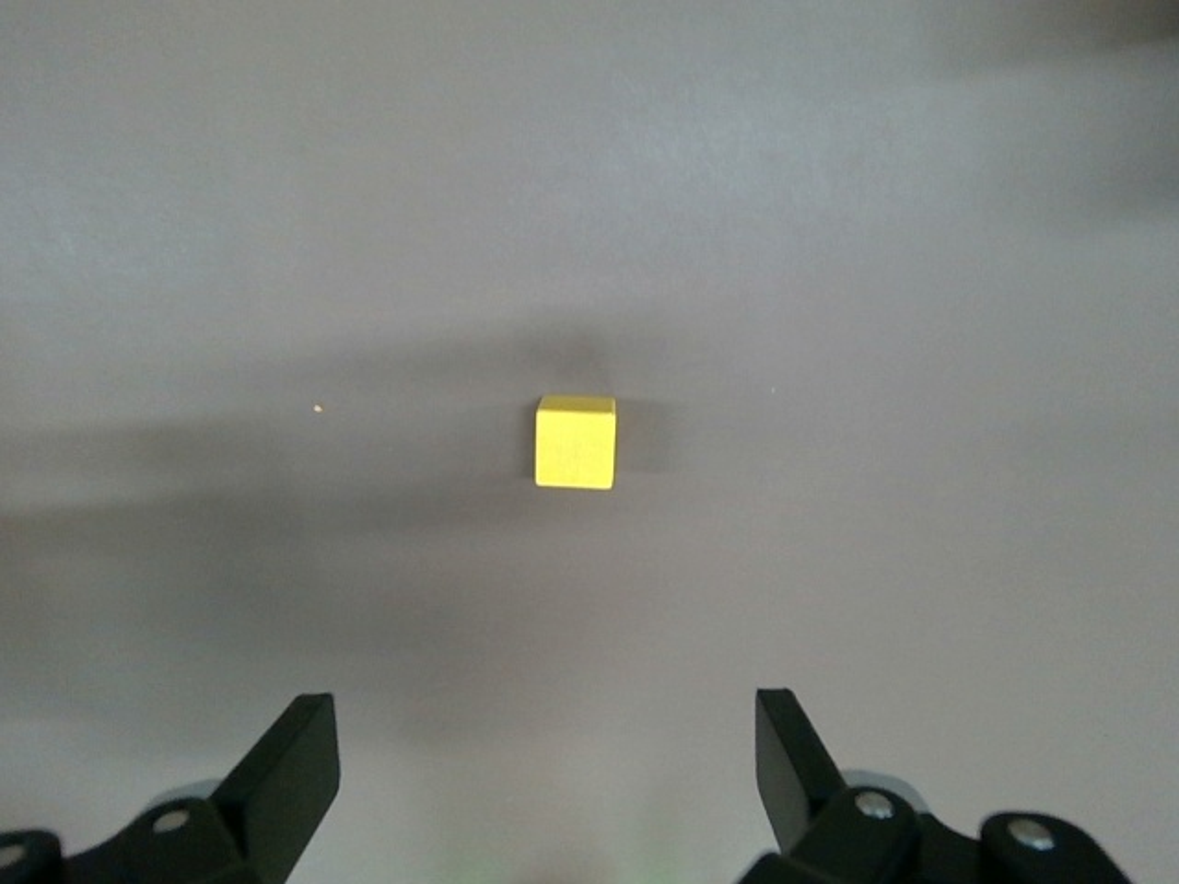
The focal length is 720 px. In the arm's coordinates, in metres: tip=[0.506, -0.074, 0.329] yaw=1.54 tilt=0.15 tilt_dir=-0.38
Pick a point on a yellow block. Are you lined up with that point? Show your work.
Yellow block: pixel (575, 424)
Going straight down, the gripper lands at: (596, 419)
Error right in the image ≈ -0.013 m
Error up in the image ≈ -0.003 m
Image right, in the arm's axes = (cos(yaw), sin(yaw)) = (cos(1.54), sin(1.54)) = (0.031, 1.000)
Image up, in the arm's axes = (-sin(yaw), cos(yaw)) = (-1.000, 0.031)
Move = error right × image right + error up × image up = -0.013 × (0.031, 1.000) + (-0.003) × (-1.000, 0.031) = (0.003, -0.013) m
Target = tip + move = (0.506, -0.074) + (0.003, -0.013) = (0.509, -0.087) m
Length of the move = √(0.003² + (-0.013)²) = 0.013 m
Lined up (within 0.02 m)? 0.013 < 0.02, so yes
